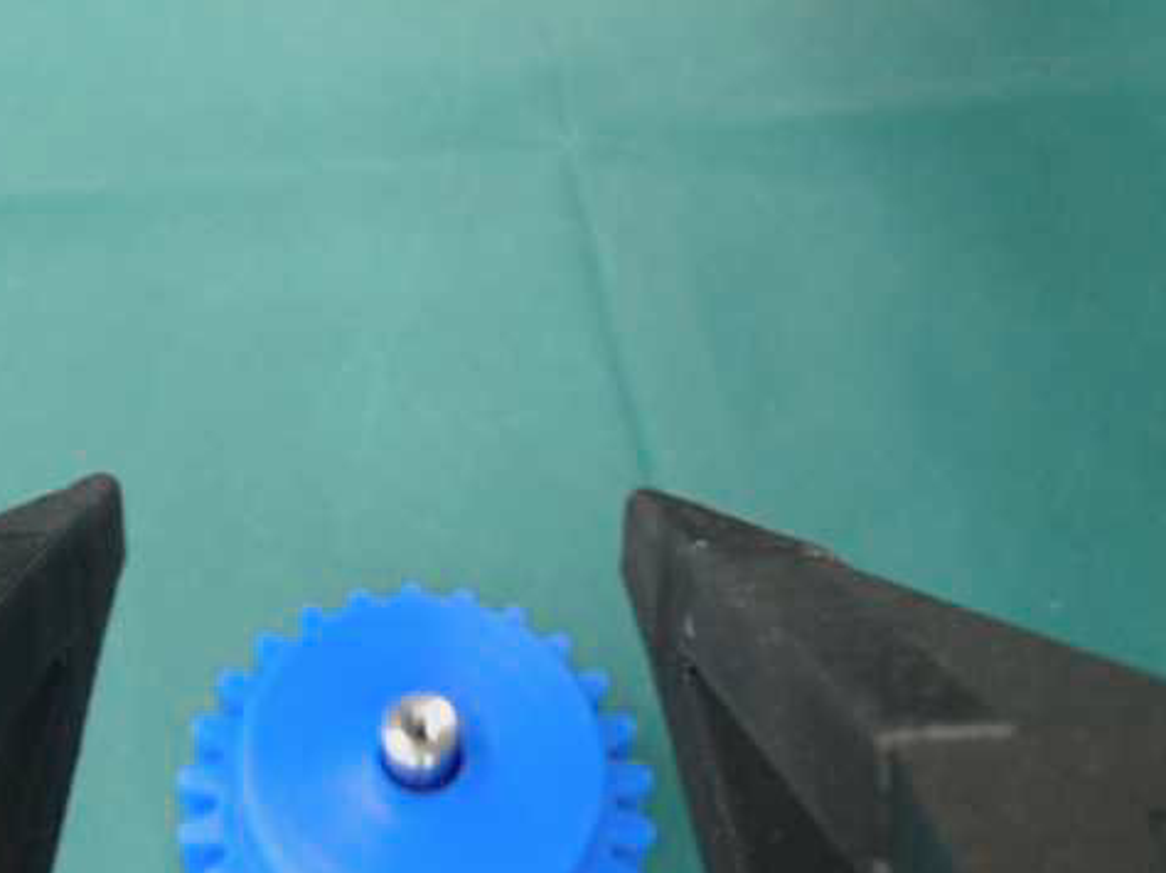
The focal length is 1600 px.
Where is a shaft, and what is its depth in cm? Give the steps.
Pixel: (424, 726)
Endpoints: (421, 694), (421, 793)
Span in the image = 793 − 694 = 99 px
Physical span ≈ 1.5 cm
Distance from the camera = focal length × physical span ÷ span in the image = 1600 × 1.5 ÷ 99 = 24.2 cm
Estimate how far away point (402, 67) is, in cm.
40.1
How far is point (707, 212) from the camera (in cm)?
37.9
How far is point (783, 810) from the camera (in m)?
0.125
